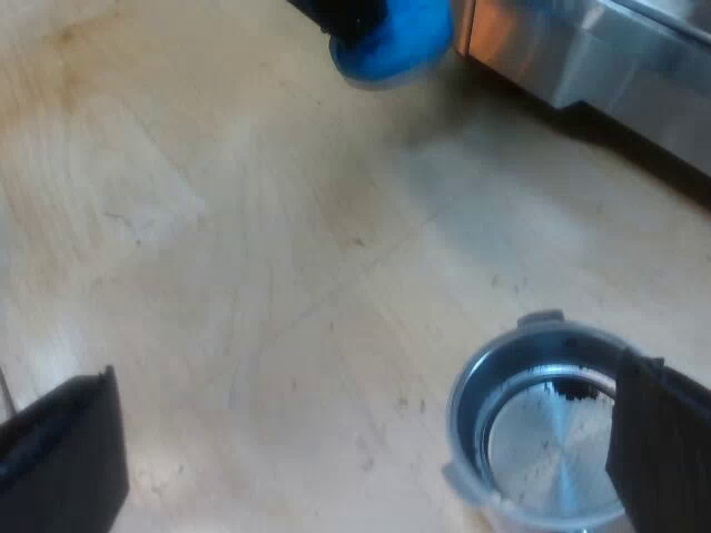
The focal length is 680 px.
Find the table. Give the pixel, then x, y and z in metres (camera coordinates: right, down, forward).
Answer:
[224, 224], at (-0.059, -0.019, 0.306)

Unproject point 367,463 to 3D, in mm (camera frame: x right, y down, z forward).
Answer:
(4, 66, 225)

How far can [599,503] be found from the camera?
0.202 m

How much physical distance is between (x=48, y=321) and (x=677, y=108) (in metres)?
0.259

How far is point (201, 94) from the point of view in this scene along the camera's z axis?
14.51 inches

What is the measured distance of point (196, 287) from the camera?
28.7cm

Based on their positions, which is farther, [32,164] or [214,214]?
[32,164]

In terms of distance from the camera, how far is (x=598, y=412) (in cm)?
21.8

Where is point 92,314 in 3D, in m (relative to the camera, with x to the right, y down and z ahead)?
(-0.110, 0.020, 0.290)

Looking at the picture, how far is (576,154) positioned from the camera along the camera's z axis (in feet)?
0.943

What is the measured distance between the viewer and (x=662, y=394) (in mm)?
92

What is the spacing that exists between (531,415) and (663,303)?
0.066 meters

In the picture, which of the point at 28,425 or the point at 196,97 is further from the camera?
the point at 196,97

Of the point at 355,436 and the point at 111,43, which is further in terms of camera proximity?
the point at 111,43

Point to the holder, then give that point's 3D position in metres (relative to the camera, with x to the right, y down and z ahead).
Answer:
(541,433), at (0.059, 0.053, 0.216)

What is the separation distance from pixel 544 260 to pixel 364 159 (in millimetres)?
99

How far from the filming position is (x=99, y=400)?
95 mm

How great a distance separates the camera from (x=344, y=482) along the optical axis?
0.223 meters

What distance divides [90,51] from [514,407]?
340 mm
